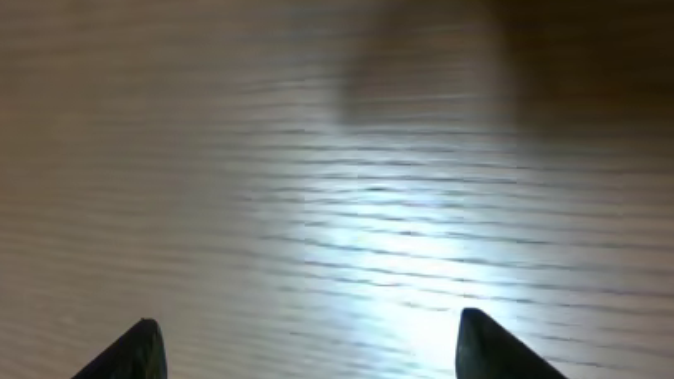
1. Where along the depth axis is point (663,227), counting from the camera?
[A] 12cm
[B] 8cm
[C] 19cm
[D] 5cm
[A] 12cm
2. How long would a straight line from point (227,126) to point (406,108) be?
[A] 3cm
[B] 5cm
[B] 5cm
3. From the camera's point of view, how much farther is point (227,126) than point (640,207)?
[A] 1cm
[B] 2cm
[B] 2cm
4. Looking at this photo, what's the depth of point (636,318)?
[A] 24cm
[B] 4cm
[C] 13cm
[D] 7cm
[C] 13cm
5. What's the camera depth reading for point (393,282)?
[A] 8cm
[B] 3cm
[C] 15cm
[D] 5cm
[C] 15cm
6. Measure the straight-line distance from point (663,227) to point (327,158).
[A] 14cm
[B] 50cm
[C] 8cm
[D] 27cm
[C] 8cm
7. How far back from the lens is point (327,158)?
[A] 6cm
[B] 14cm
[B] 14cm
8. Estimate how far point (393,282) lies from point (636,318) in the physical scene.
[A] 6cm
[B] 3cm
[A] 6cm
